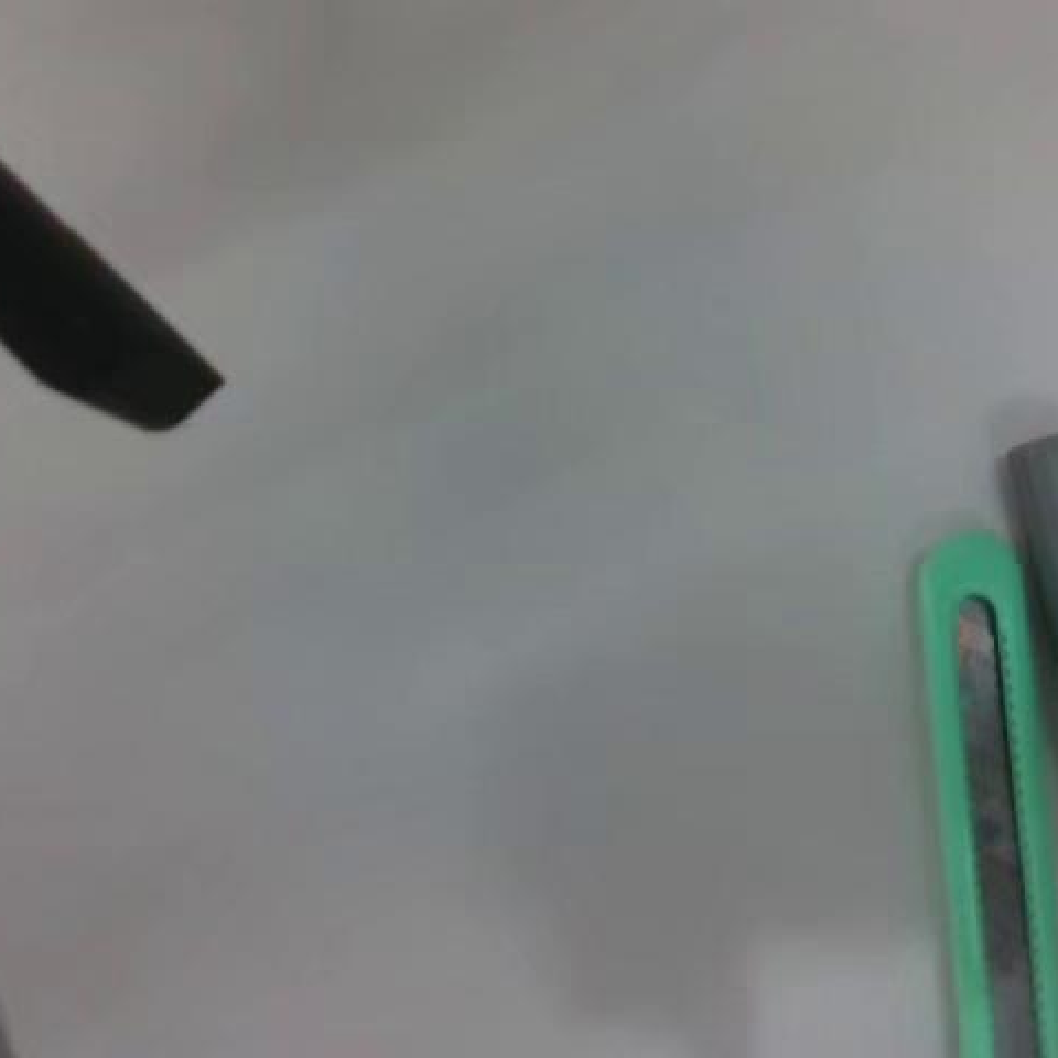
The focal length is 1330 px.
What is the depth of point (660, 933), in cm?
20.3
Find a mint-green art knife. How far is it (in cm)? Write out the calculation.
Location: (1006, 946)
Opposite edges: (942, 802), (1043, 793)
Apparent size = √((1043 − 942)² + (802 − 793)²) = 101 px
Actual size ≈ 1.4 cm
Depth = focal length × actual size ÷ apparent size = 1330 × 1.4 ÷ 101 = 18.4 cm
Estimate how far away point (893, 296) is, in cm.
21.0
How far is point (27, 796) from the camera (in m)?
0.21
